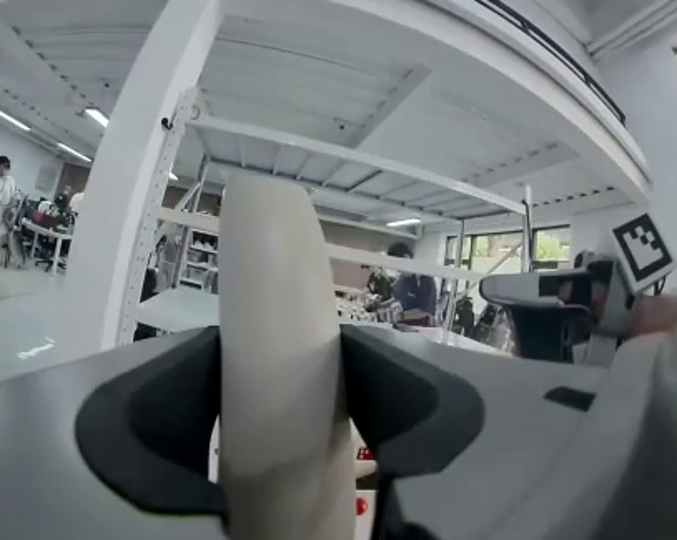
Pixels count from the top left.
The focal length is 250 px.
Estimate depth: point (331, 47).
roughly 1.40 meters
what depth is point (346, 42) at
roughly 1.35 meters
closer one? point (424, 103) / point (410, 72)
point (410, 72)
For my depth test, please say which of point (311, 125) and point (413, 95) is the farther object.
point (311, 125)
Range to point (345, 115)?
roughly 2.32 meters
